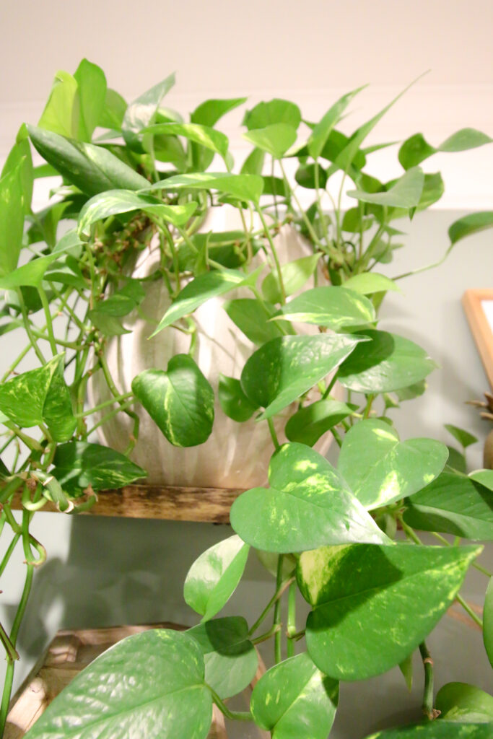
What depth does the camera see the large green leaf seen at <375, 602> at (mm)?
About 378 mm from the camera.
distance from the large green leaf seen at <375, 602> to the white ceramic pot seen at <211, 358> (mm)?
~251 mm
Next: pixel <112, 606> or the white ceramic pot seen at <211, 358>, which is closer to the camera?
The nearer one is the white ceramic pot seen at <211, 358>.
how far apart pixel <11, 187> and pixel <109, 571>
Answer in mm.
The distance is about 430 mm.
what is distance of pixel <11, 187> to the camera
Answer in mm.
The depth is 480 mm.
